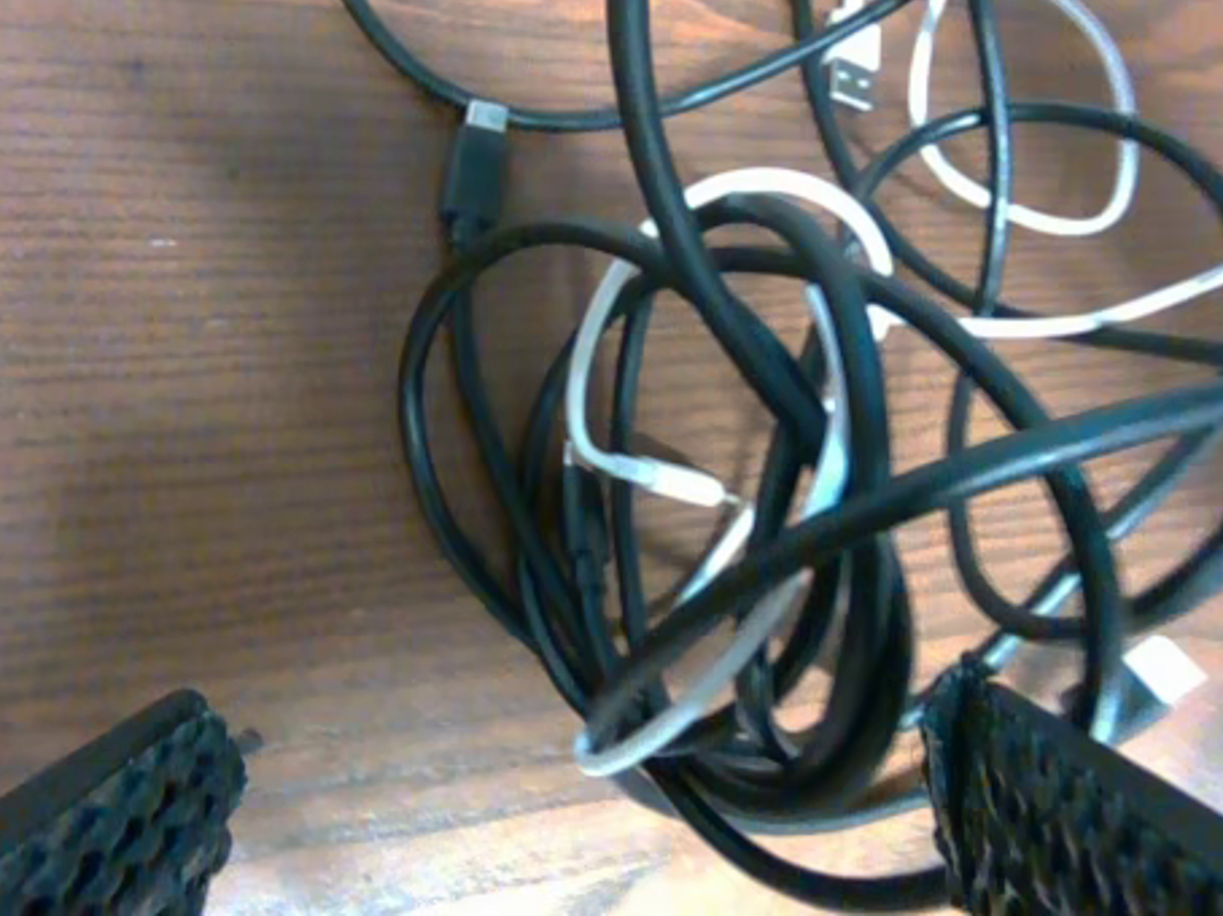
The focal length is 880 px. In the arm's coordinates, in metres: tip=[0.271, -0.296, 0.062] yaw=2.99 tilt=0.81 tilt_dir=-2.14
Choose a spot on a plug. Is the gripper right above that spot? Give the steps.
Plug: at (857, 52)
Where the gripper would land: (432, 710)
Error right in the image ≈ 0.105 m
Error up in the image ≈ 0.168 m
Image right, in the arm's axes = (cos(yaw), sin(yaw)) = (cos(2.99), sin(2.99)) = (-0.989, 0.151)
Image up, in the arm's axes = (-sin(yaw), cos(yaw)) = (-0.151, -0.989)
Move = error right × image right + error up × image up = 0.105 × (-0.989, 0.151) + 0.168 × (-0.151, -0.989) = (-0.129, -0.150) m
New position = tip + move = (0.271, -0.296) + (-0.129, -0.150) = (0.142, -0.446) m
Distance to move = √((-0.129)² + (-0.150)²) = 0.198 m
Lined up (within 0.02 m)? 0.198 ≥ 0.02, so no
